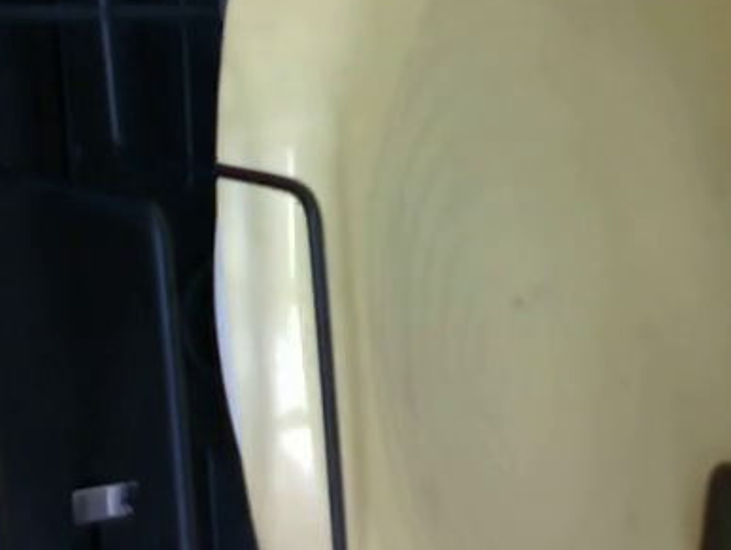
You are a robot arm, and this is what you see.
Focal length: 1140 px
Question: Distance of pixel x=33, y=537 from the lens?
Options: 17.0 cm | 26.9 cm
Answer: 26.9 cm

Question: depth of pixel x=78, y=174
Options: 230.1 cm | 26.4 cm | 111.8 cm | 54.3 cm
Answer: 26.4 cm

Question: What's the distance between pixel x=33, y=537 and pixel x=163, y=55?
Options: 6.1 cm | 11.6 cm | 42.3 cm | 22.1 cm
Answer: 11.6 cm

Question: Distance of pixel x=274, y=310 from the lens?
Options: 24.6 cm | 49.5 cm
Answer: 24.6 cm

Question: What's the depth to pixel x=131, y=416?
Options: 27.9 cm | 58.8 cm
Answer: 27.9 cm

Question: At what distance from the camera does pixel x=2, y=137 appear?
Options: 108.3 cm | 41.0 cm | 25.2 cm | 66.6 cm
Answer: 25.2 cm

